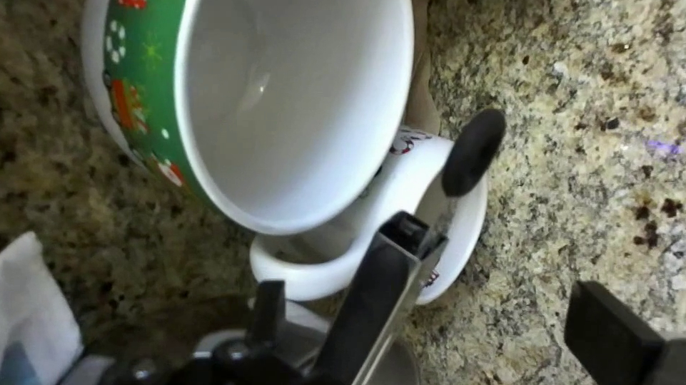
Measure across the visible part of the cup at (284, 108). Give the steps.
True span ≈ 12.4 cm
Opposite edges: (96, 108), (403, 108)
Apparent span = 403 - 96 = 307 px
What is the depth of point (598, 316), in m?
0.141
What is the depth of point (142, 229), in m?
0.253
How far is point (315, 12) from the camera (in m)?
0.225
